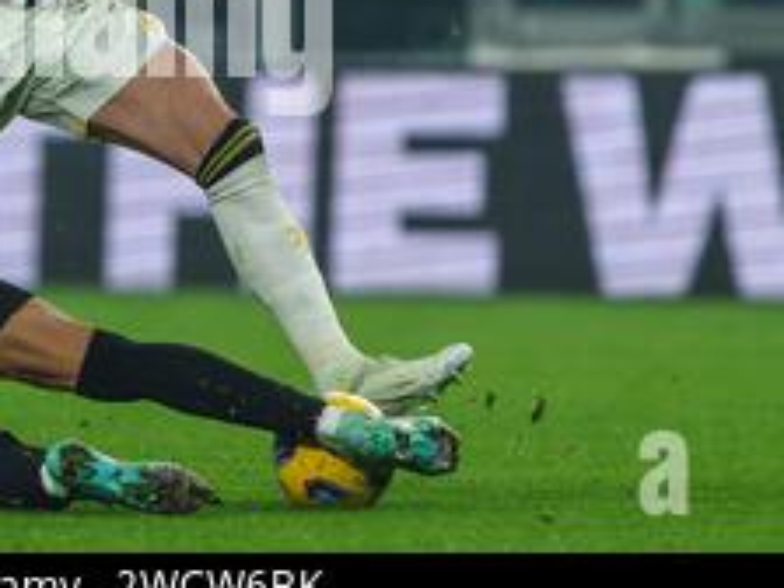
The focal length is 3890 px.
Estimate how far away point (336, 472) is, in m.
9.45
